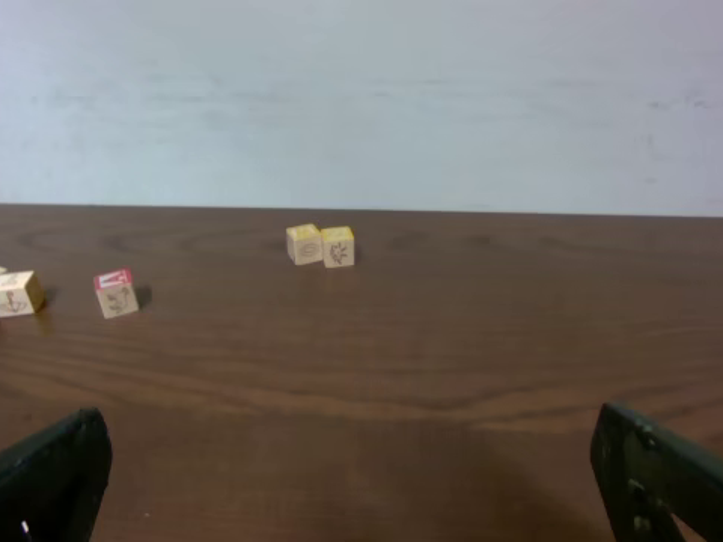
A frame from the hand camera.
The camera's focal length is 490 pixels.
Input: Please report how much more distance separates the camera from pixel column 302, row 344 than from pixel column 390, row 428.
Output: 74 millimeters
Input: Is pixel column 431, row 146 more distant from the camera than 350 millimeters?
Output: Yep
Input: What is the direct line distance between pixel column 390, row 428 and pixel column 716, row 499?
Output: 262 millimeters
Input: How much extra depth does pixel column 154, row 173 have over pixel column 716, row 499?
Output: 545 millimeters
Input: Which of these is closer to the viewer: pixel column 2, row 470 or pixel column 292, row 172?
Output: Pixel column 2, row 470
